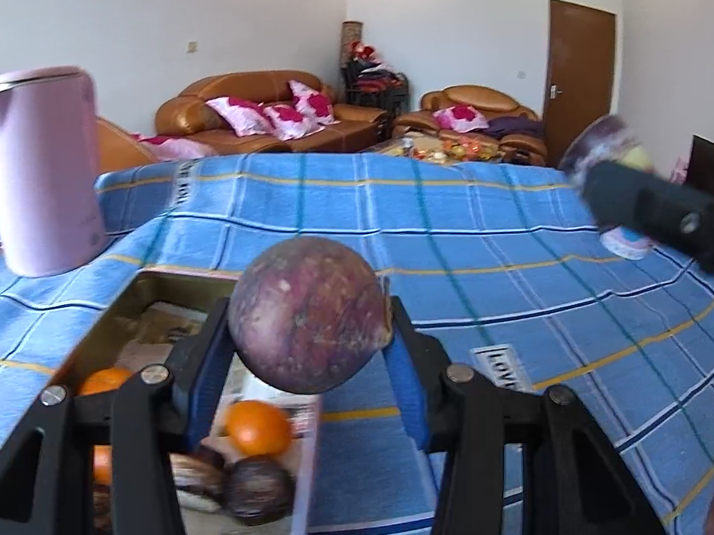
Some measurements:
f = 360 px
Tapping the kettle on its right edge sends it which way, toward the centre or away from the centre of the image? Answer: away from the centre
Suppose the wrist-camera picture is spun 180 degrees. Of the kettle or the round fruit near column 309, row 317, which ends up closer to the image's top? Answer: the round fruit
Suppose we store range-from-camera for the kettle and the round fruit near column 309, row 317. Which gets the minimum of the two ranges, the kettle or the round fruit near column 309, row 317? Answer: the round fruit
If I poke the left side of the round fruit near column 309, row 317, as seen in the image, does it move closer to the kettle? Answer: no
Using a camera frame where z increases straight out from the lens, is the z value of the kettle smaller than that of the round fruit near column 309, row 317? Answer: no
